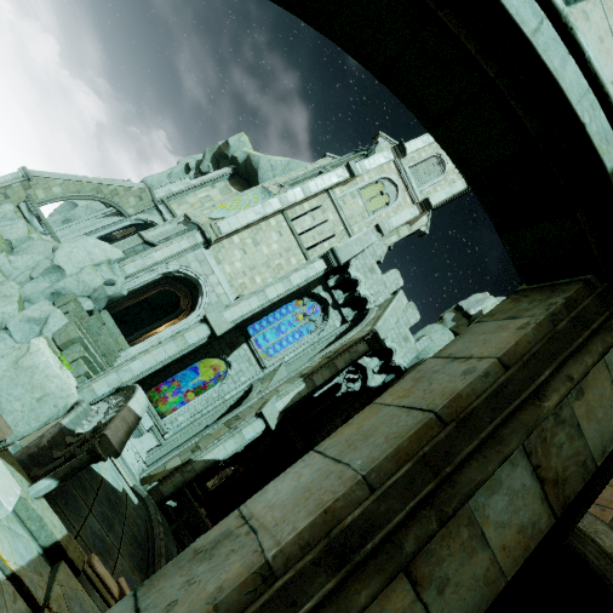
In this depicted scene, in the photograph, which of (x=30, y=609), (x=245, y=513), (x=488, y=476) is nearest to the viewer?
(x=488, y=476)

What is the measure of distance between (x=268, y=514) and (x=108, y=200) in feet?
88.7

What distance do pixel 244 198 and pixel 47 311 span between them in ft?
39.7

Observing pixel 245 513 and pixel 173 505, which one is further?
pixel 173 505

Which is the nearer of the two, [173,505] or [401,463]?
[401,463]

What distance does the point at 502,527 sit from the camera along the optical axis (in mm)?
1549

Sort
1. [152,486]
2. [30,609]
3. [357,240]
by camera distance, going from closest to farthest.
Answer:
1. [30,609]
2. [152,486]
3. [357,240]

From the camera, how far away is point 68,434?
261 inches

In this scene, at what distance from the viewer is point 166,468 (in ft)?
46.8

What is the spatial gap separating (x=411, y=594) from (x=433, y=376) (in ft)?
3.37

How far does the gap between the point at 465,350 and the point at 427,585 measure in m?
1.20

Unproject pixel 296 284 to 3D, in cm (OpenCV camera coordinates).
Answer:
(-43, -91, 1667)

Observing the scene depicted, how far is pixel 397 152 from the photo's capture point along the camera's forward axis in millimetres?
27166

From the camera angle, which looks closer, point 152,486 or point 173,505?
point 152,486

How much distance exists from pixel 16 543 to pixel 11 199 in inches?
921

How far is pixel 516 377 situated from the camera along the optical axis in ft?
6.11

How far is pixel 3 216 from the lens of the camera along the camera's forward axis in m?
19.6

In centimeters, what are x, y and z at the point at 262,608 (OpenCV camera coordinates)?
(-15, 102, 123)

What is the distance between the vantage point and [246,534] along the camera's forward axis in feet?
4.94

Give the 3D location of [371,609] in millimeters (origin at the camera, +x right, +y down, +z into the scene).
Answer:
(224, 1044, 1258)

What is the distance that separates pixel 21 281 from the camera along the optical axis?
16.3 metres

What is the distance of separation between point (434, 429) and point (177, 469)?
45.9 feet

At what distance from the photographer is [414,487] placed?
1.51m
